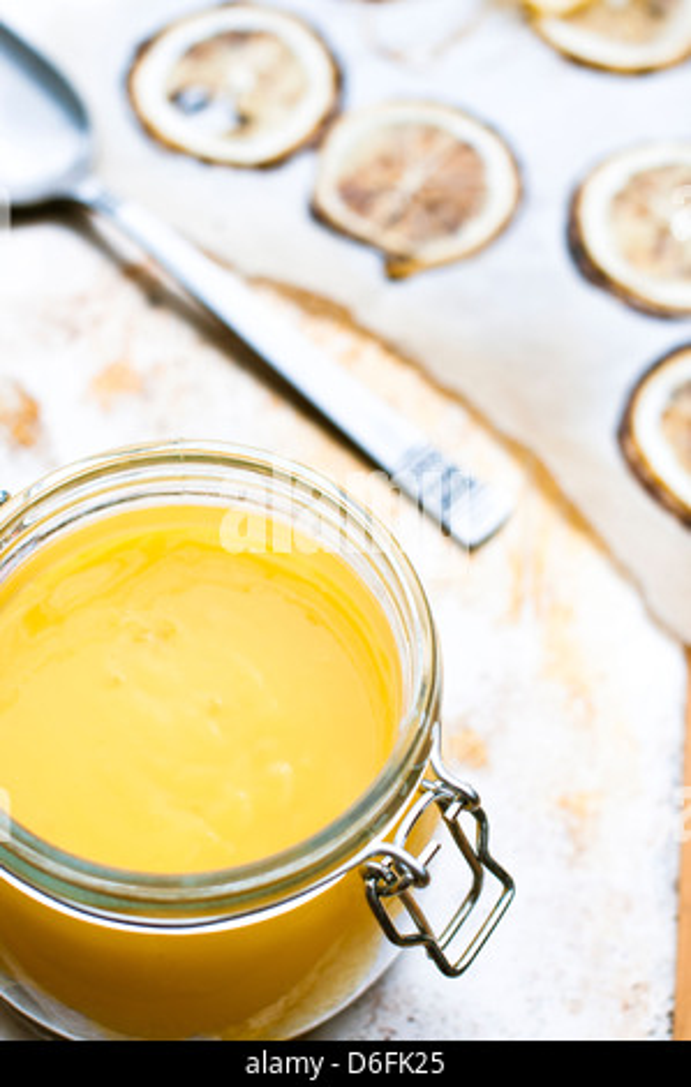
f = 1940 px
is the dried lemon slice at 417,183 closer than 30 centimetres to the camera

no

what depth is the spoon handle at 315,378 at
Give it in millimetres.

445 millimetres

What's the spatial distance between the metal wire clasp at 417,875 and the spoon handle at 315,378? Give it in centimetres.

14.8 centimetres

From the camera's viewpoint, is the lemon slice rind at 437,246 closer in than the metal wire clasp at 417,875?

no

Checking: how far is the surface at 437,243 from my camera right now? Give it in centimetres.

47.4 centimetres

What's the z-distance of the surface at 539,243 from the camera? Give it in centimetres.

47.6 centimetres

